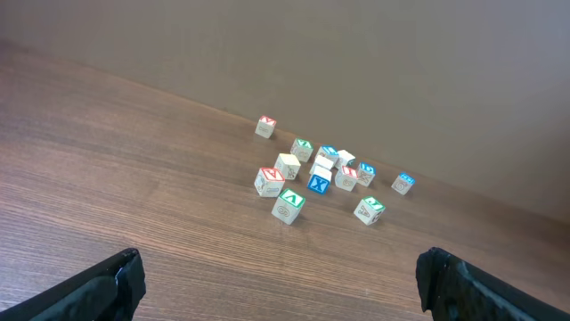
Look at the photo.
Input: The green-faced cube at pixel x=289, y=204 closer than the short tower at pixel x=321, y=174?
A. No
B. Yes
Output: B. Yes
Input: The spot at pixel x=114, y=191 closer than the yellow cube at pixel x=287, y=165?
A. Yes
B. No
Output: A. Yes
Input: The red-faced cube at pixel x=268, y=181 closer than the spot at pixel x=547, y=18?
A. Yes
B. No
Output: A. Yes
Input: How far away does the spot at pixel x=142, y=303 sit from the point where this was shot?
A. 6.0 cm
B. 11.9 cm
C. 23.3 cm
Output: C. 23.3 cm
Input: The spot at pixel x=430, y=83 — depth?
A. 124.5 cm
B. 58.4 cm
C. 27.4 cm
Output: B. 58.4 cm
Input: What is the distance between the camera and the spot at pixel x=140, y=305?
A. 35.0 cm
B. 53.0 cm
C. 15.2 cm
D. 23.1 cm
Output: D. 23.1 cm
